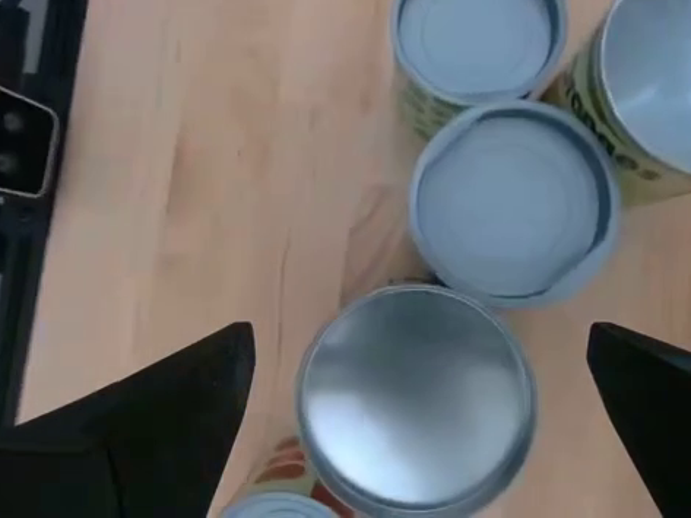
> What's the grey-blue-topped can at [512, 200]'s width?
I'd say 6.3 centimeters.
> What is the distance between the camera and the grey-blue-topped can at [512, 200]?
The camera is 15.0 centimeters from the grey-blue-topped can at [512, 200].
> what is distance between the grey-blue-topped can at [512, 200] and the silver-topped can at [414, 393]
roughly 6.7 centimeters
